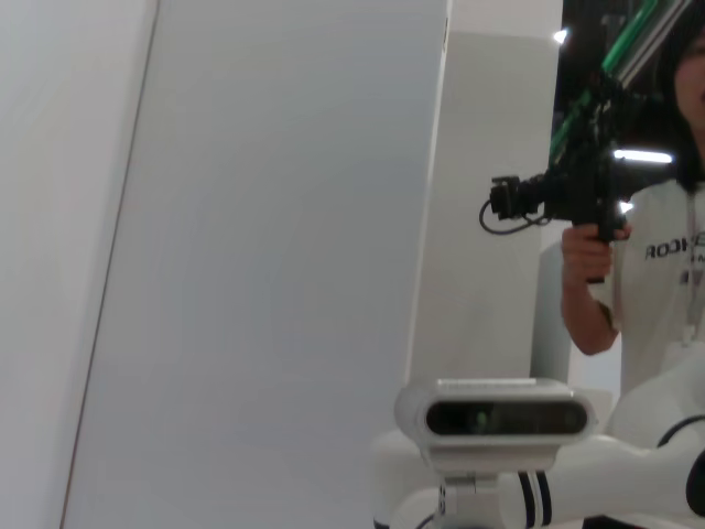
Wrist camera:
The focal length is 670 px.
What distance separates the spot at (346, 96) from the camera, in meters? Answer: Roughly 0.844 m from the viewpoint.
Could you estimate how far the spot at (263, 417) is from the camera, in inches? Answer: The camera is 31.4 in from the spot at (263, 417).
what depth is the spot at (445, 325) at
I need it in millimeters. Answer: 1902 mm.
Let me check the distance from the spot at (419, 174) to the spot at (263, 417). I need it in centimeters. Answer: Approximately 34.9 cm.
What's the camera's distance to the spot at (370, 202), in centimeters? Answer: About 82.5 cm from the camera.
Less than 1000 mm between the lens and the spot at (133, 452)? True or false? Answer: true
